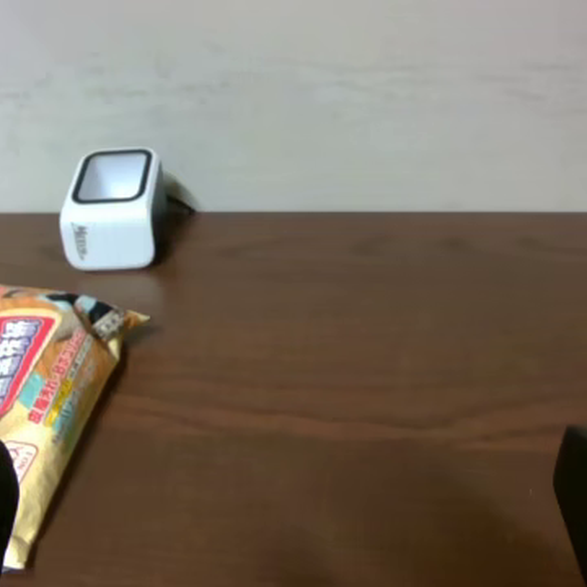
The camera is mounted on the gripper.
gripper advance to level with the orange-printed packet	7 inches
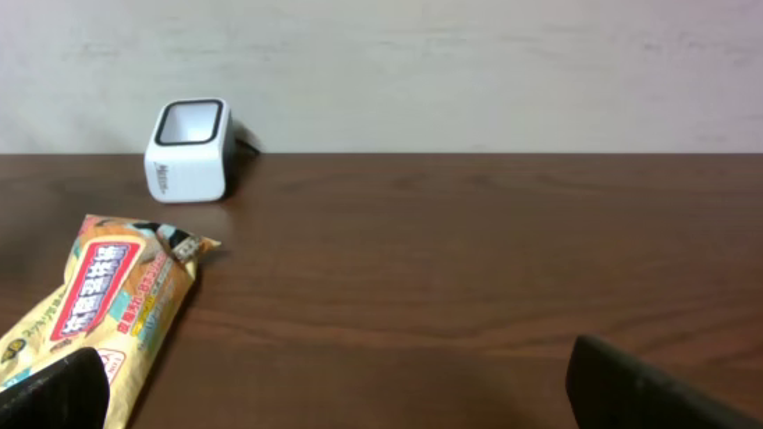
gripper advance to level with the orange-printed packet	7 inches
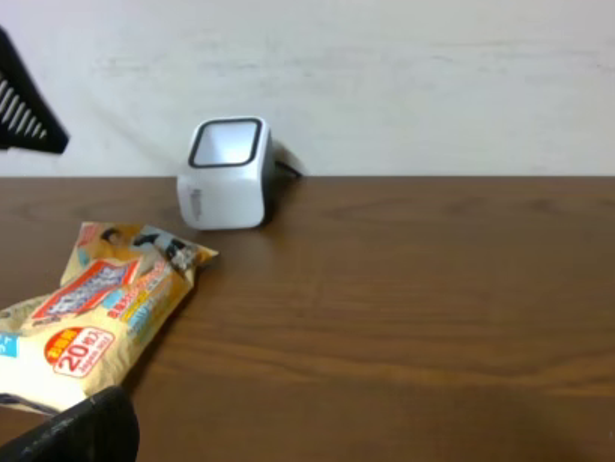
gripper advance to level with the snack packet	7 inches
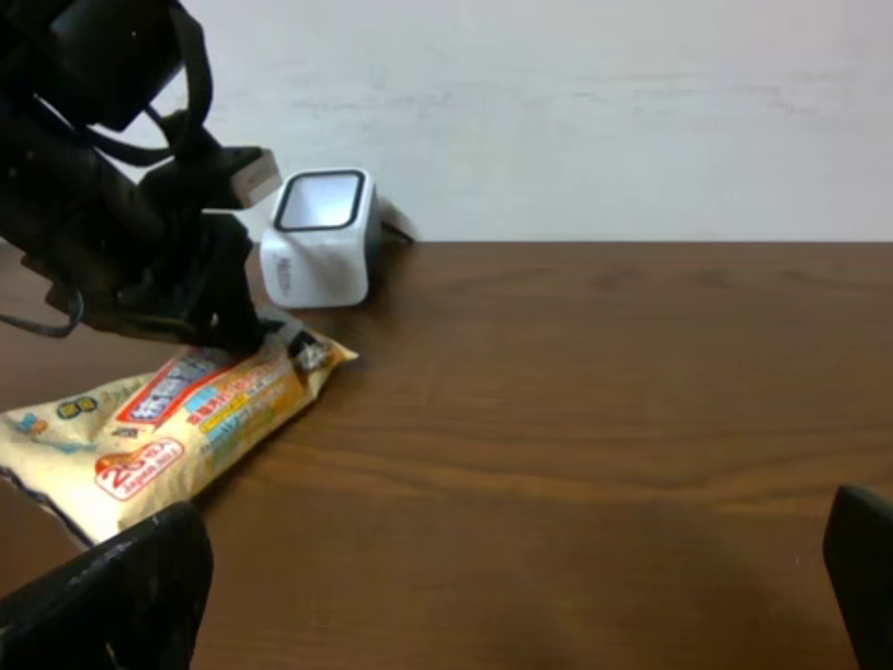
gripper advance to level with the orange-printed packet	7 inches
